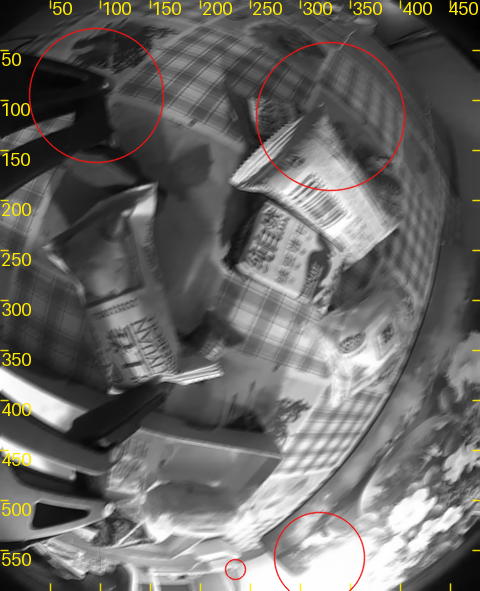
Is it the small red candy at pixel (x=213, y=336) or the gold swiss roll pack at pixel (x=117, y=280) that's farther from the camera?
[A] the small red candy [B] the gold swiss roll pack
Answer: [A] the small red candy
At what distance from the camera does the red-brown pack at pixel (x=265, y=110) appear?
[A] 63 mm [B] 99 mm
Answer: [B] 99 mm
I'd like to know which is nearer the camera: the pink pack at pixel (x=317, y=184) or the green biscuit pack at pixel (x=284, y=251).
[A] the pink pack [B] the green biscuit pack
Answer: [A] the pink pack
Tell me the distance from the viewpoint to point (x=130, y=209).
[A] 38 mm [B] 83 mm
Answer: [B] 83 mm
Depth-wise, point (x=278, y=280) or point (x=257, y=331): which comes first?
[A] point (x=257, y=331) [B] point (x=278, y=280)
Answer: [B] point (x=278, y=280)
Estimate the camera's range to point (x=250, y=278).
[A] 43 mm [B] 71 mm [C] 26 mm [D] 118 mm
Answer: [D] 118 mm
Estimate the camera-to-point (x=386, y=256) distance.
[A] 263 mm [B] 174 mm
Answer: [B] 174 mm
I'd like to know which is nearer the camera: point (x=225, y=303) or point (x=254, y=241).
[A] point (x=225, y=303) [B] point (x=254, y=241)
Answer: [B] point (x=254, y=241)
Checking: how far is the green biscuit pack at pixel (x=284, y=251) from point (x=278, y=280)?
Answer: 16 mm
